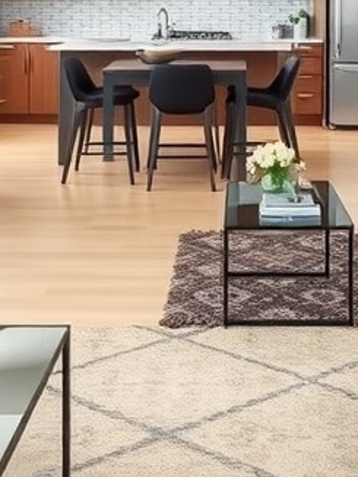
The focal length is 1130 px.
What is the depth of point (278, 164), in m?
4.55
